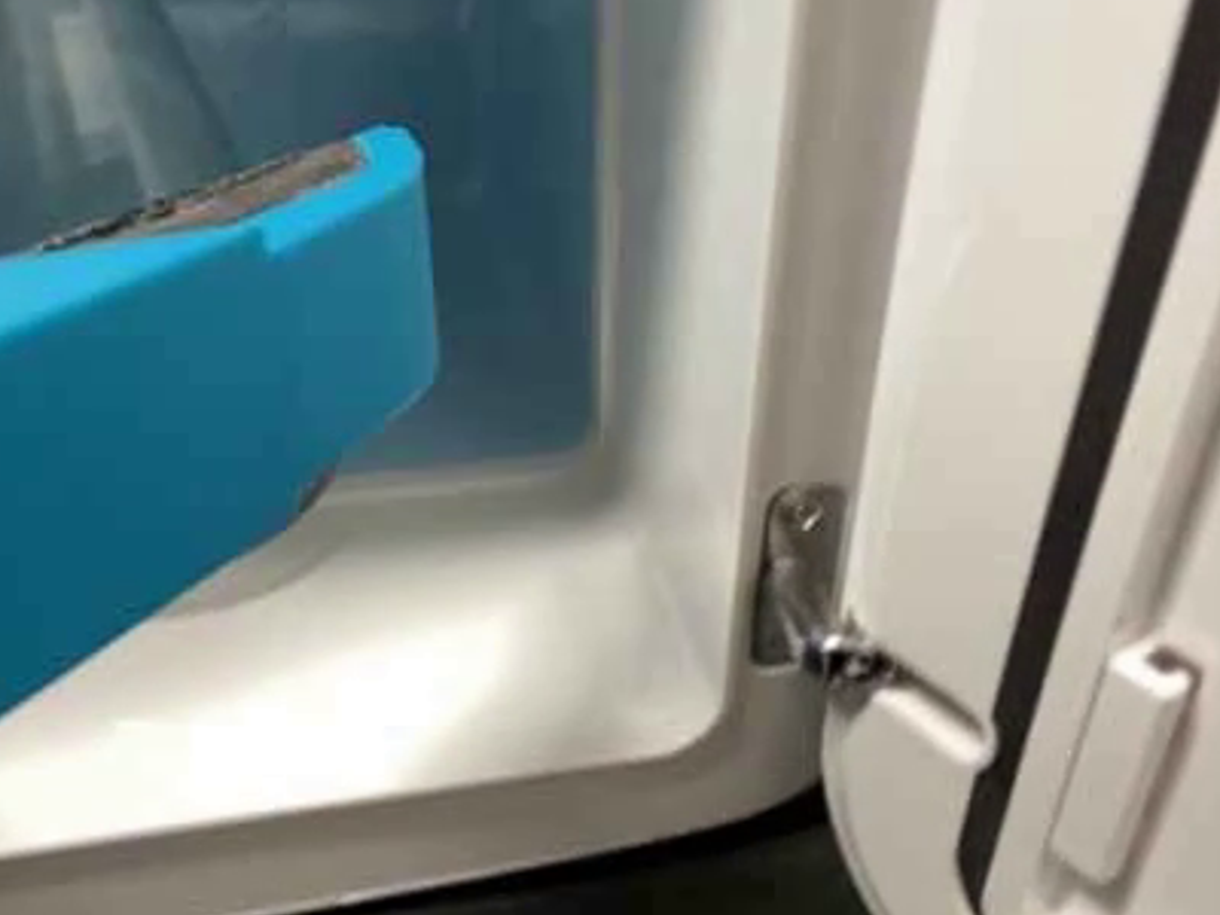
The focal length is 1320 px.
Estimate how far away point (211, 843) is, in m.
0.208
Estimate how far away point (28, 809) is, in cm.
20.7
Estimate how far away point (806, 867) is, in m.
0.230
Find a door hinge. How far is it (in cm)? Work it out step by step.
Pixel: (797, 632)
Edges: (775, 499), (835, 691)
Size in pixels = √((835 − 775)² + (691 − 499)²) = 201 px
Real size ≈ 2.8 cm
Depth = focal length × real size / size in pixels = 1320 × 2.8 / 201 = 18.4 cm
